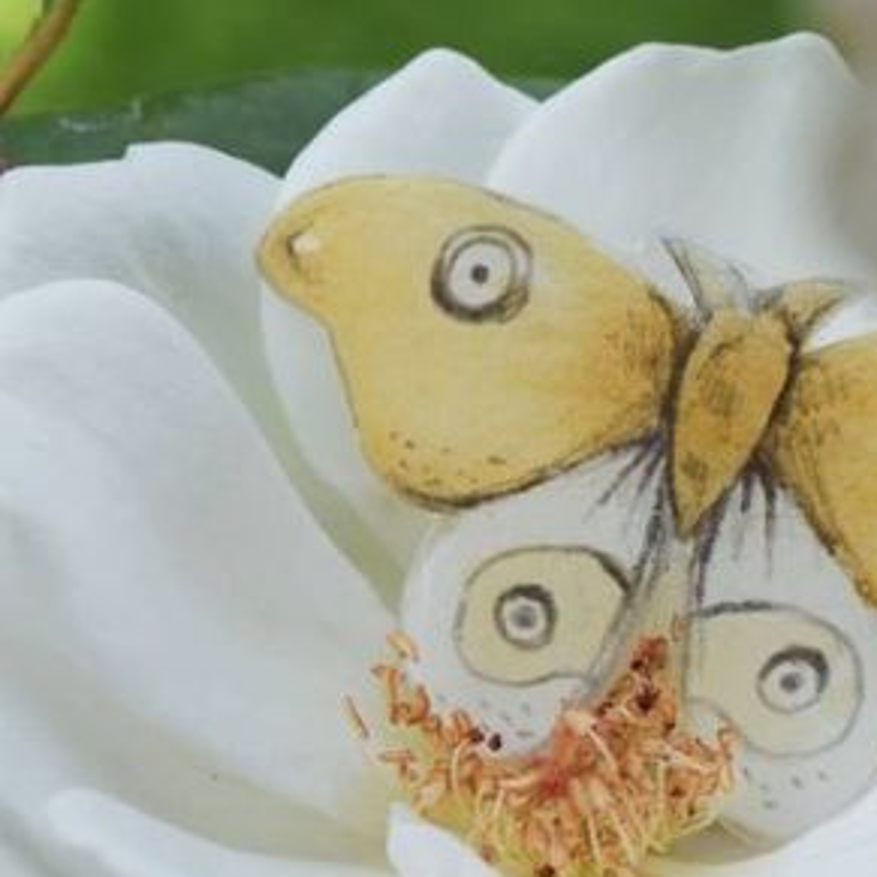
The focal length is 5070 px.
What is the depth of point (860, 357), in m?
0.278
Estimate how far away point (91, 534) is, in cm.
26.6
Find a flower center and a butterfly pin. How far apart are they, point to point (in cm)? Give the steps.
Flower center: at (562, 782), depth ≈ 28.4 cm
Butterfly pin: at (712, 477), depth ≈ 27.9 cm
Difference across the image ≈ 1.9 cm
Depth difference = 28.4 − 27.9 = 0.5 cm
Straight-line distance = √(difference across the image² + depth difference²) = √(1.9² + 0.5²) = 2.0 cm
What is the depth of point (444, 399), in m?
0.276
